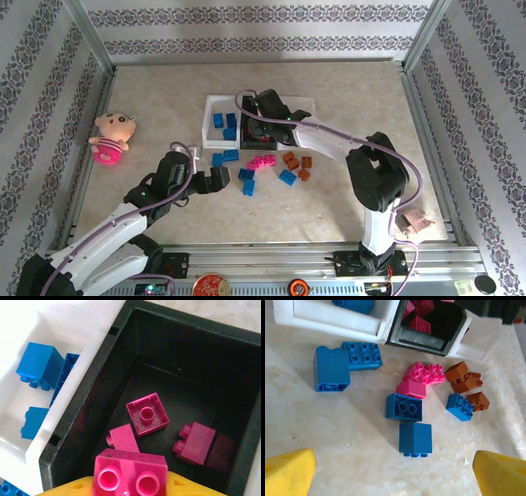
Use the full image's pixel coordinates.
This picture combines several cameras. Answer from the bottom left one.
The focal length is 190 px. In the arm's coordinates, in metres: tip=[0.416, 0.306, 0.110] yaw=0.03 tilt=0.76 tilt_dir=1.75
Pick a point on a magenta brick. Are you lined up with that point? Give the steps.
Magenta brick: at (130, 486)
Going straight down, the gripper lands at: (123, 485)
Gap right in the image: about 0.005 m
Gap up in the image: about 0.000 m
Image right, in the arm's axes = (cos(yaw), sin(yaw)) = (cos(0.03), sin(0.03)) = (1.000, 0.030)
Image up, in the arm's axes = (-sin(yaw), cos(yaw)) = (-0.030, 1.000)
Move = gap right * image right + gap up * image up = 0.005 * (1.000, 0.030) + 0.000 * (-0.030, 1.000) = (0.005, 0.000) m
Goal = tip + move = (0.416, 0.306) + (0.005, 0.000) = (0.421, 0.306) m
Distance to move = sqrt(0.005^2 + 0.000^2) = 0.005 m
Lined up (within 0.02 m)? 0.005 < 0.02, so yes
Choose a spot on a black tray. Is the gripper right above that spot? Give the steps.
Black tray: at (193, 321)
Going straight down, the gripper lands at: (123, 485)
Gap right in the image: about 0.050 m
Gap up in the image: about 0.111 m
Image right, in the arm's axes = (cos(yaw), sin(yaw)) = (cos(0.03), sin(0.03)) = (1.000, 0.030)
Image up, in the arm's axes = (-sin(yaw), cos(yaw)) = (-0.030, 1.000)
Move = gap right * image right + gap up * image up = 0.050 * (1.000, 0.030) + 0.111 * (-0.030, 1.000) = (0.047, 0.113) m
Goal = tip + move = (0.416, 0.306) + (0.047, 0.113) = (0.463, 0.419) m
Distance to move = sqrt(0.047^2 + 0.113^2) = 0.122 m
Lined up (within 0.02 m)? 0.122 >= 0.02, so no
